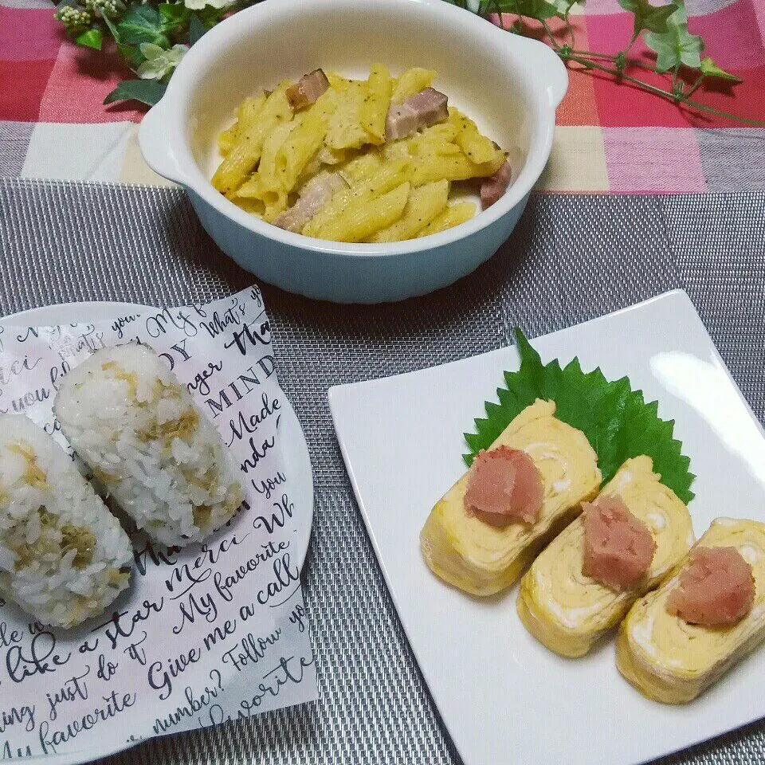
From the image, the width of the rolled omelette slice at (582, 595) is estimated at 3.6 cm.
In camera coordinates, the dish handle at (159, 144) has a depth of 47.2 cm.
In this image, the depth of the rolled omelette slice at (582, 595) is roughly 41.1 cm.
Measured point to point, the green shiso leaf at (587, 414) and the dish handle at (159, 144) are 20.4 cm apart.
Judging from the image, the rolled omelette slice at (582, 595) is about 7.2 cm long.
